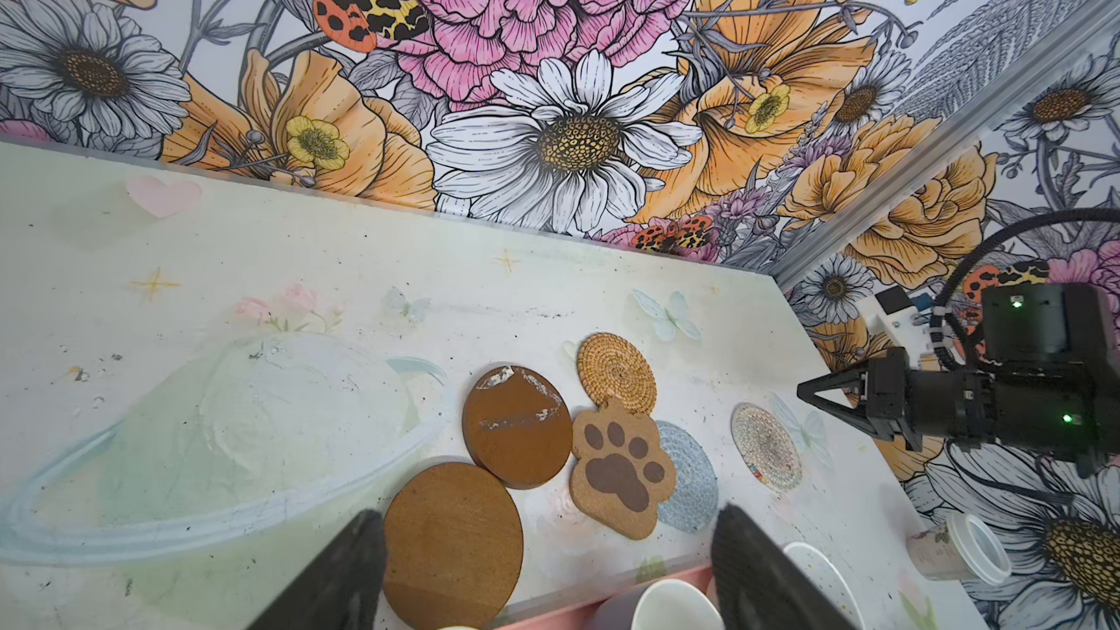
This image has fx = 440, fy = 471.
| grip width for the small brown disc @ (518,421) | 11 cm |
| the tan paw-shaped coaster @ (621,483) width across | 11 cm |
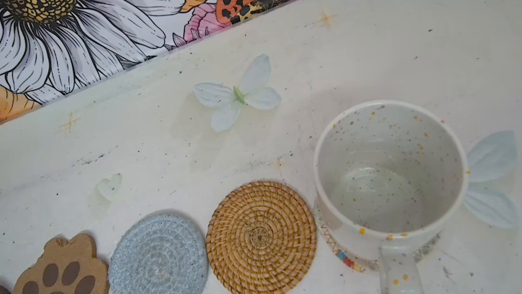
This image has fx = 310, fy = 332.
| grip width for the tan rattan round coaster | 11 cm |
